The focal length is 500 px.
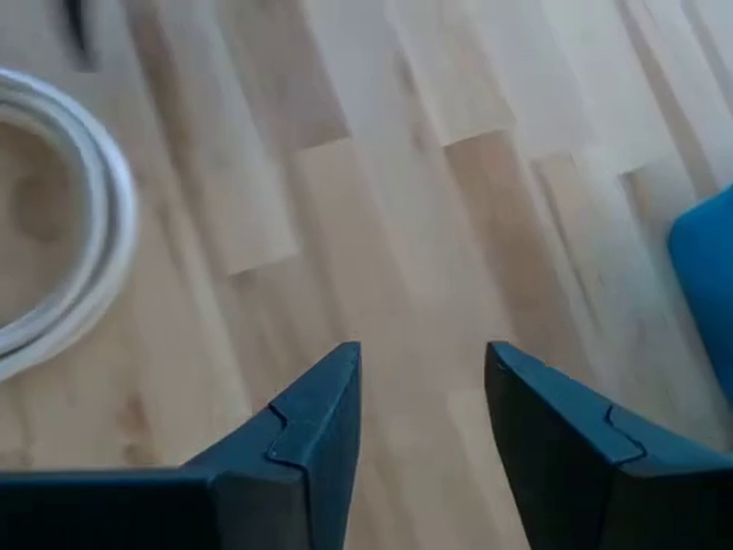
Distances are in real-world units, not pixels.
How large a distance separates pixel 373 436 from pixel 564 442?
0.579 feet

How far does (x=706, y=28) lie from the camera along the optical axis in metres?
0.295

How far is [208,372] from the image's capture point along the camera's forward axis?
23.3 centimetres

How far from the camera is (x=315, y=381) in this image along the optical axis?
0.272 feet

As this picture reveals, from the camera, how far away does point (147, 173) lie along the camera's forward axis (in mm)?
244

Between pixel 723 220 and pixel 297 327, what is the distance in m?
0.207

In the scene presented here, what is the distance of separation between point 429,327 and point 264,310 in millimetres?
81

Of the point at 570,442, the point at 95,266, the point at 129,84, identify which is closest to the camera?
the point at 570,442

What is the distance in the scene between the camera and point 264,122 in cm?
25.4

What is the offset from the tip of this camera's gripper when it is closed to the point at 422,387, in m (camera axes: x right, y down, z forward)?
(0.013, 0.036, 0.133)

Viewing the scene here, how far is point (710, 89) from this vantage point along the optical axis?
0.288 m

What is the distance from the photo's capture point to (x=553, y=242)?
10.29 inches

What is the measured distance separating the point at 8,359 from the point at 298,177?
5.99 inches

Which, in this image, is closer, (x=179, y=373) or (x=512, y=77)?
(x=179, y=373)

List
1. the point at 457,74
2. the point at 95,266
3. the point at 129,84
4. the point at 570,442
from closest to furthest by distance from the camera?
the point at 570,442
the point at 95,266
the point at 129,84
the point at 457,74

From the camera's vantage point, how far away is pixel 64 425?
223mm

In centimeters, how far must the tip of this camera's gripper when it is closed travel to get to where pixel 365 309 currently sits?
13.7

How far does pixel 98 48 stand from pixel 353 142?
13.6 centimetres

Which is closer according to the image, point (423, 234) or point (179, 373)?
point (179, 373)

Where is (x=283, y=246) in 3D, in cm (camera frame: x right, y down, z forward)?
(-4.1, -1.4, 24.5)

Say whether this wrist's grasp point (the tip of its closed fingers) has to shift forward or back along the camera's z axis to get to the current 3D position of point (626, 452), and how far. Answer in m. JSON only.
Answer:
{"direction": "back", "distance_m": 0.049}

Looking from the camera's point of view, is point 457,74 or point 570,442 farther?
point 457,74

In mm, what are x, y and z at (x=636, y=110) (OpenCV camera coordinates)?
(156, -95, 280)

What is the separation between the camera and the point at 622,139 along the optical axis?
0.904 ft

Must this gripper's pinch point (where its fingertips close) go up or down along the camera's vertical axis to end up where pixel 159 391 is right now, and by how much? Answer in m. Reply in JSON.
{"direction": "down", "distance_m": 0.035}

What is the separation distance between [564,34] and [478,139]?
0.088 m

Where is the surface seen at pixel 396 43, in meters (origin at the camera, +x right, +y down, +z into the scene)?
(0.016, -0.126, 0.269)
